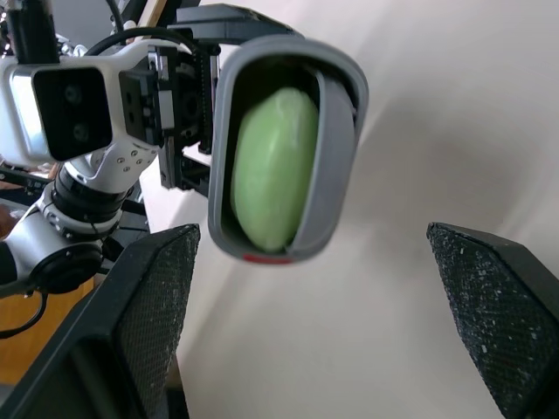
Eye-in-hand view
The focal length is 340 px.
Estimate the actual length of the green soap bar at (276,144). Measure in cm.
About 4.5cm
